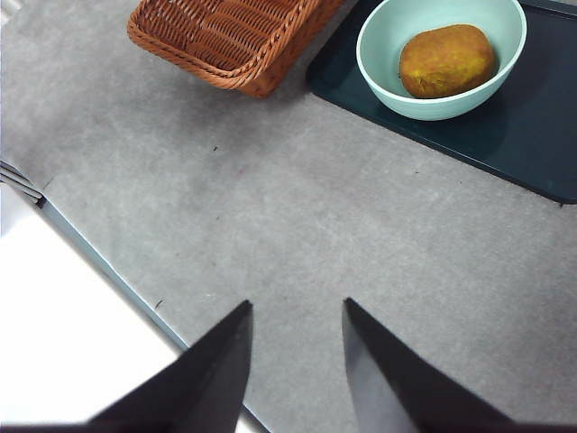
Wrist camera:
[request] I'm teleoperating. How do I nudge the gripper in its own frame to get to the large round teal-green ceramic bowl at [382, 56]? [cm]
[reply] right by 7.5 cm, up by 7.3 cm, forward by 27.3 cm
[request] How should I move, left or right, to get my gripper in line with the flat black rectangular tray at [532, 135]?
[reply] right
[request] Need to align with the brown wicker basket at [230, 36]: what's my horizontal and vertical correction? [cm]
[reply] left by 7.2 cm, up by 9.3 cm
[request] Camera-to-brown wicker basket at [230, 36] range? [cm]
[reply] 45.1 cm
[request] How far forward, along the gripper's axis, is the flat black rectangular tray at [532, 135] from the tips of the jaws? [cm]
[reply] 20.8 cm
